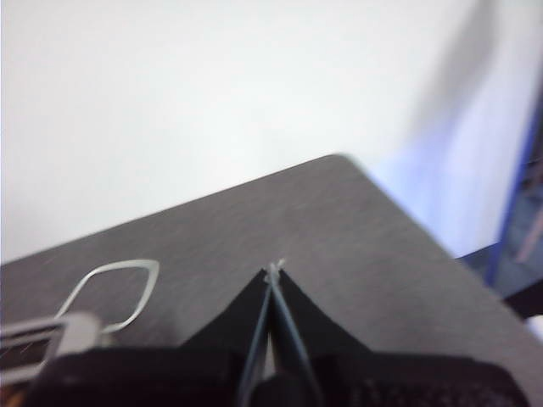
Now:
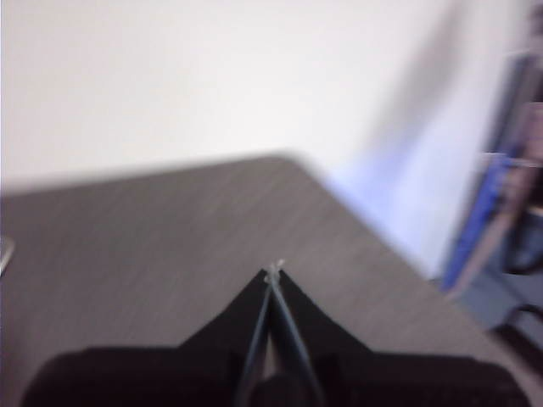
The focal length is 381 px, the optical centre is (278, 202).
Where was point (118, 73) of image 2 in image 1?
[201, 125]
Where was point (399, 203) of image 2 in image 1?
[447, 174]
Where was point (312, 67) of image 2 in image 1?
[342, 84]
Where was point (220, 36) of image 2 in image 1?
[265, 82]
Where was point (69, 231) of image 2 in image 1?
[188, 238]
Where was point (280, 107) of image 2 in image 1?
[321, 120]
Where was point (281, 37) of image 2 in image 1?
[312, 70]
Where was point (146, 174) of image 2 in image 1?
[230, 188]
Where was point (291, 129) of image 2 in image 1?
[333, 134]
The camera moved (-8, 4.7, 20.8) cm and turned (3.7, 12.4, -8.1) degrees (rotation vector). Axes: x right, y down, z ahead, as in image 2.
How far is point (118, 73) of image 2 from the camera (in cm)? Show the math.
Match in image 1: (201, 125)
Lens distortion: small
With the camera's turn undone = (201, 125) rotated by (-3.7, -12.4, 8.1) degrees = (123, 129)
Parallax in y = 129 - 73 = 56 px
Pixels from centre = 129 - 202 = -73 px
Depth = (focal length * move down - pixels from centre * move ahead) / parallax = (381 * 4.7 - (-73) * 20.8) / 56 = (1790.7 - (-1518.4)) / 56 = 3309.1 / 56 = 59.1 cm
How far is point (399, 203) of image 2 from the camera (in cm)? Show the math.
Match in image 1: (447, 174)
Lens distortion: small
With the camera's turn undone = (447, 174) rotated by (-3.7, -12.4, 8.1) degrees = (356, 217)
Parallax in x = 356 - 399 = -43 px
Pixels from centre = 356 - 278 = 78 px
Depth = (focal length * move right - pixels from centre * move ahead) / parallax = (381 * (-8) - 78 * 20.8) / (-43) = (-3048 - 1622.4) / (-43) = -4670.4 / (-43) = 108.6 cm
